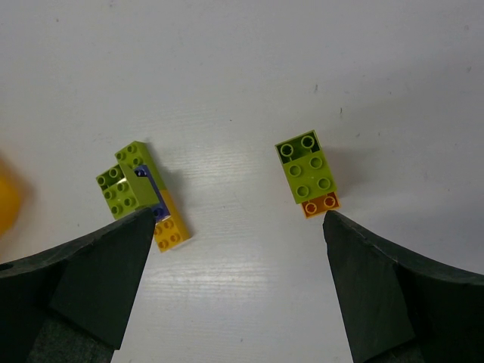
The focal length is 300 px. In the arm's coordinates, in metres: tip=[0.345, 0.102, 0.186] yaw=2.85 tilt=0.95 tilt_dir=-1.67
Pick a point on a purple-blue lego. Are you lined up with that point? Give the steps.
Purple-blue lego: pixel (160, 211)
Going straight down, the gripper lands at: (285, 204)
Gap right in the picture ≈ -0.127 m
Gap up in the picture ≈ -0.007 m
Picture right, in the arm's axes = (cos(yaw), sin(yaw)) = (cos(2.85), sin(2.85)) = (-0.958, 0.287)
Picture up, in the arm's axes = (-sin(yaw), cos(yaw)) = (-0.287, -0.958)
Move = gap right × picture right + gap up × picture up = -0.127 × (-0.958, 0.287) + (-0.007) × (-0.287, -0.958) = (0.124, -0.030) m
Goal = tip + move = (0.345, 0.102) + (0.124, -0.030) = (0.469, 0.072) m
Distance to move = √(0.124² + (-0.030)²) = 0.128 m
Lined up (within 0.02 m)? 0.128 ≥ 0.02, so no
